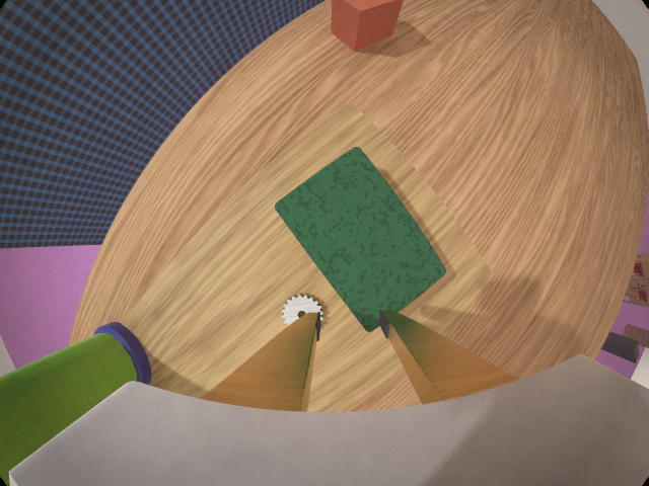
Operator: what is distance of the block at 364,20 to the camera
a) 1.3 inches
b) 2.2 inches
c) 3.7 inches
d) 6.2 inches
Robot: d
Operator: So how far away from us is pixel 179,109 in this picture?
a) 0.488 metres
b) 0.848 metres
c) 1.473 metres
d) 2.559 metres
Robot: a
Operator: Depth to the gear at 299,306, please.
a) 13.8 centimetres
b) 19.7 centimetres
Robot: b
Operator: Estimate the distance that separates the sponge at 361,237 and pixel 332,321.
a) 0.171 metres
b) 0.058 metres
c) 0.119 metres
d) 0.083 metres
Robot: d
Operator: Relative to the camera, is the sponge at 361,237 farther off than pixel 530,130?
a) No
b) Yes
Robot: a
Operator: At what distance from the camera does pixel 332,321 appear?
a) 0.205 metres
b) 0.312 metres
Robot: a
